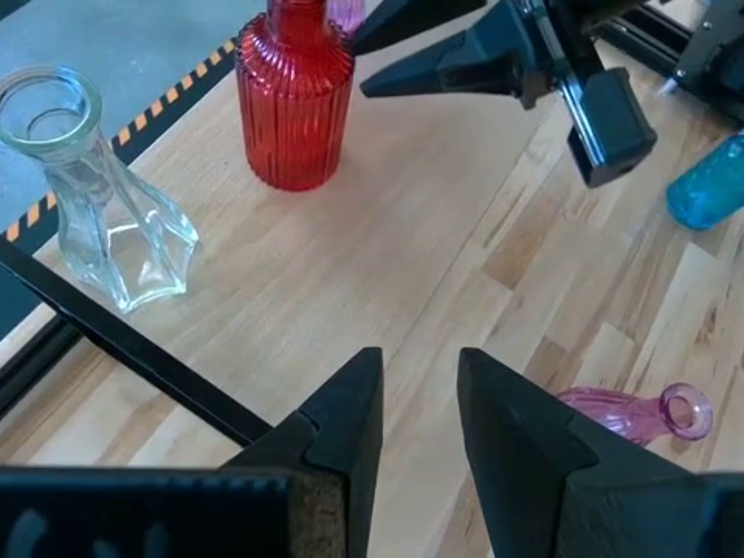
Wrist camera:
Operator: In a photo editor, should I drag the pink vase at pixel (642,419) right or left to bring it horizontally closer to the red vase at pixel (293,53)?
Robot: left
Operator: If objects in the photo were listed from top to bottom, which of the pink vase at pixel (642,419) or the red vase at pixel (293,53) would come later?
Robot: the pink vase
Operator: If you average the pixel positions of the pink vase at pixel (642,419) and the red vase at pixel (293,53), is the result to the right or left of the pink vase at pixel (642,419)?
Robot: left
